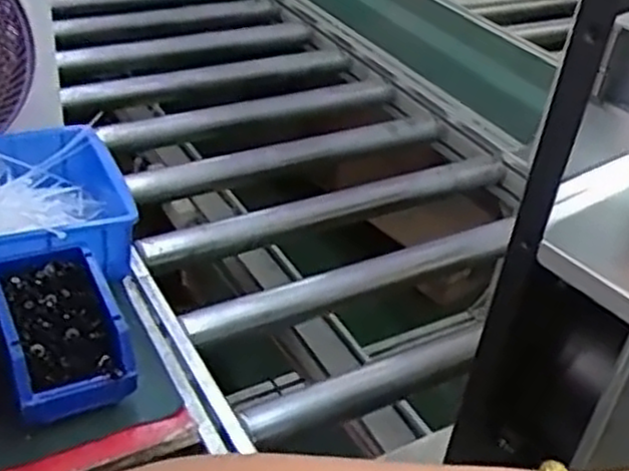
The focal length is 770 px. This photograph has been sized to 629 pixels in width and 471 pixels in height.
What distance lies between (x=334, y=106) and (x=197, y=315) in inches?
27.11

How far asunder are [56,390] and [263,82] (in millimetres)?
878

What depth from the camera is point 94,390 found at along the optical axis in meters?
0.66

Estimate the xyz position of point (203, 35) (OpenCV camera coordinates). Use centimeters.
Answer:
(-22.5, -40.4, 154.0)

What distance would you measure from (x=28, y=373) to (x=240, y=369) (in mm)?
442

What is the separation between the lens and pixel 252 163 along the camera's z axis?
1.15 metres

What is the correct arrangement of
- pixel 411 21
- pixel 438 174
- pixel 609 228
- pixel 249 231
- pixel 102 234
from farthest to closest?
1. pixel 411 21
2. pixel 438 174
3. pixel 249 231
4. pixel 102 234
5. pixel 609 228

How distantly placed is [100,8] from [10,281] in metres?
0.86

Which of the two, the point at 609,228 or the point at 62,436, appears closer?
the point at 609,228

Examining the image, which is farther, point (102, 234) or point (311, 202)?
point (311, 202)

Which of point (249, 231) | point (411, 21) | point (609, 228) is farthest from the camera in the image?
point (411, 21)

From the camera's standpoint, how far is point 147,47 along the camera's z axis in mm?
1419

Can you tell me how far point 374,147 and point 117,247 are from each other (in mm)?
581

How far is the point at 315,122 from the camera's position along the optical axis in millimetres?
1441

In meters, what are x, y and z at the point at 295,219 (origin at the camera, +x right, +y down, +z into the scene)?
(-0.026, -0.021, 1.042)

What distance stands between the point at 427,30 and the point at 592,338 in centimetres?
127.3

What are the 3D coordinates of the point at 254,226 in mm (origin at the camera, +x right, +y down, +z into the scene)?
(-79, -11, 1004)

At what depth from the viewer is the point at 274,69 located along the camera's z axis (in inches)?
55.94

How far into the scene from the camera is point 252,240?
1010 millimetres

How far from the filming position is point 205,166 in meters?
1.12

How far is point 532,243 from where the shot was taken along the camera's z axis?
1.412 feet

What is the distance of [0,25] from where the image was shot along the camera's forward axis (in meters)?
0.92

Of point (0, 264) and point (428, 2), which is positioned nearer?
point (0, 264)
